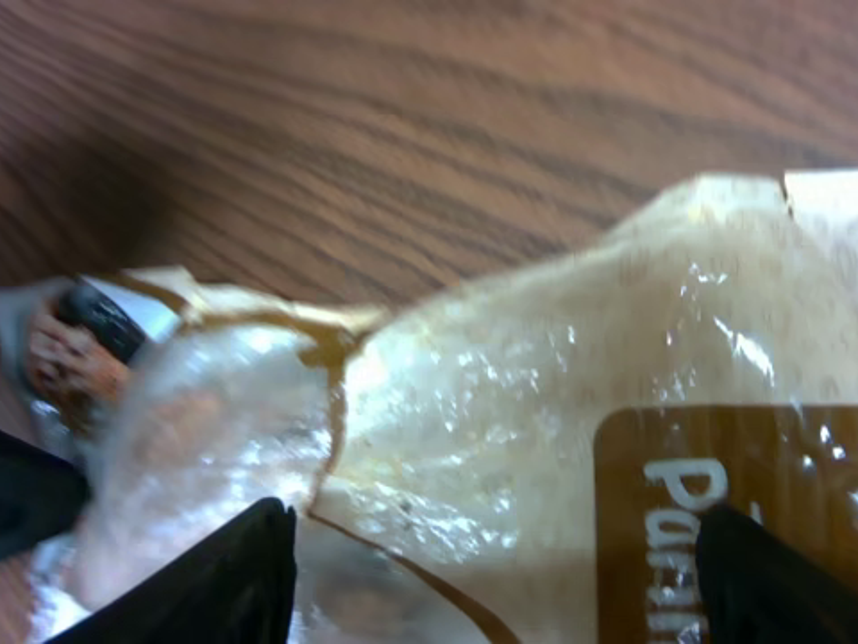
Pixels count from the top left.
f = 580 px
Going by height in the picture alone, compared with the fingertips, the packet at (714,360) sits higher.
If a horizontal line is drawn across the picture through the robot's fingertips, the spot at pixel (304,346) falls above it.
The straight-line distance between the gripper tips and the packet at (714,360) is 0.050 metres.
